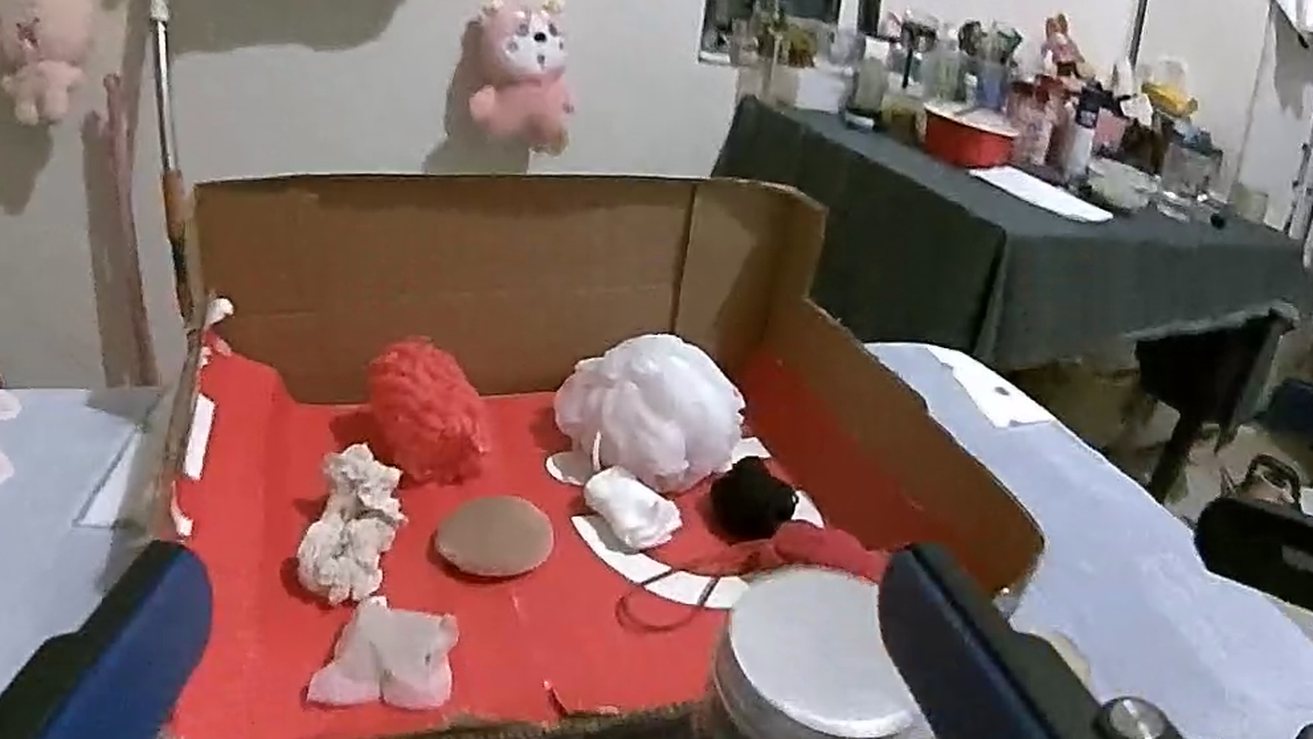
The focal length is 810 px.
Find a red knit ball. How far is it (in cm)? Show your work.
Position in the image: (426, 411)
Endpoints: (405, 341), (447, 481)
Size in pixels = sqrt((447 - 405)**2 + (481 - 341)**2) = 146 px
True size ~ 7.6 cm
Distance from the camera = focal length * true size / size in pixels = 810 * 7.6 / 146 = 42.2 cm
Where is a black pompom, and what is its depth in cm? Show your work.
Position in the image: (751, 503)
Endpoints: (720, 533), (776, 477)
Size in pixels = sqrt((776 - 720)**2 + (533 - 477)**2) = 79 px
True size ~ 4.0 cm
Distance from the camera = focal length * true size / size in pixels = 810 * 4.0 / 79 = 41.0 cm
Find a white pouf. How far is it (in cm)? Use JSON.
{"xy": [649, 413], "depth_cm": 40.5}
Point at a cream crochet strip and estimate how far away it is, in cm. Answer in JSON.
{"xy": [351, 543], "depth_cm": 33.5}
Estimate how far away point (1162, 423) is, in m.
1.705
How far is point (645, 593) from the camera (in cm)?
35.2
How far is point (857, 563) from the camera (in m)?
0.334
